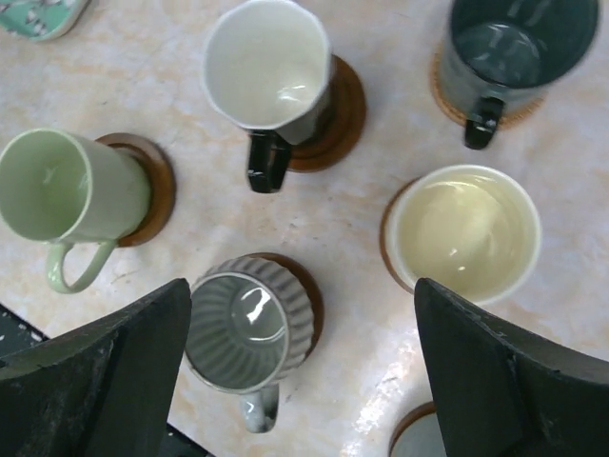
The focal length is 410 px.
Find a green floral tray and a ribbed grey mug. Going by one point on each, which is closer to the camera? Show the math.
Green floral tray: at (31, 23), depth ~ 41.5 cm
Ribbed grey mug: at (249, 338), depth ~ 36.3 cm
Comparison: 36.3 < 41.5
Closer: ribbed grey mug
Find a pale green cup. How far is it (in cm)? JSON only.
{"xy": [70, 185], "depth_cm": 37.0}
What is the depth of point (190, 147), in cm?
38.9
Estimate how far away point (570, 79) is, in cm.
33.9
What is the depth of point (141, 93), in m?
0.399
